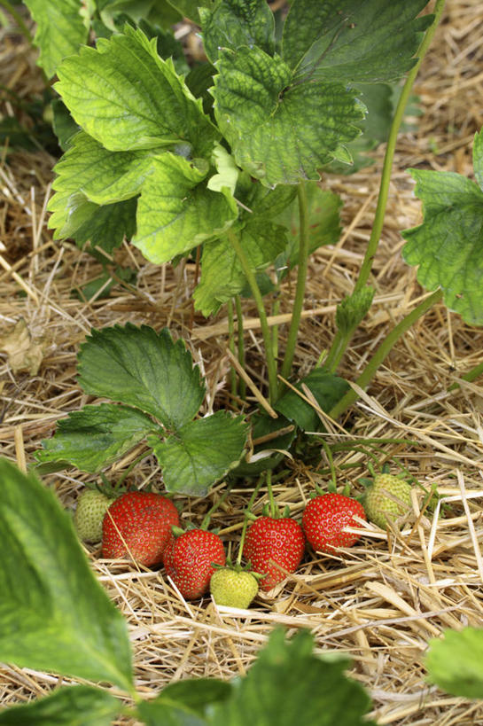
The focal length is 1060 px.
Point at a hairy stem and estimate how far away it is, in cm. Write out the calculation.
Pixel: (260, 315)
Edges: (229, 230), (276, 400)
Size in the image = √((276 - 229)² + (400 - 230)²) = 176 px
Physical size ≈ 7.9 cm
Depth = focal length × physical size / size in the image = 1060 × 7.9 / 176 = 47.6 cm
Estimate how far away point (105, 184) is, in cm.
42.2
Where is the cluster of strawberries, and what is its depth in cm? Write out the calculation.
Pixel: (205, 548)
Edges: (85, 540), (407, 508)
Size in the image = √((407 - 85)² + (540 - 508)²) = 324 px
Physical size ≈ 14.0 cm
Depth = focal length × physical size / size in the image = 1060 × 14.0 / 324 = 45.8 cm
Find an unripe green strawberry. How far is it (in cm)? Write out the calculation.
Pixel: (90, 514)
Edges: (86, 541), (96, 489)
Size in the image = √((96 - 86)² + (541 - 489)²) = 53 px
Physical size ≈ 2.4 cm
Depth = focal length × physical size / size in the image = 1060 × 2.4 / 53 = 48.0 cm
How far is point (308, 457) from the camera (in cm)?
51.2
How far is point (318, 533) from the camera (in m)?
0.455
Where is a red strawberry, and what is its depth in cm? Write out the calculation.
Pixel: (138, 526)
Edges: (103, 556), (170, 501)
Size in the image = √((170 - 103)² + (556 - 501)²) = 87 px
Physical size ≈ 3.8 cm
Depth = focal length × physical size / size in the image = 1060 × 3.8 / 87 = 46.3 cm
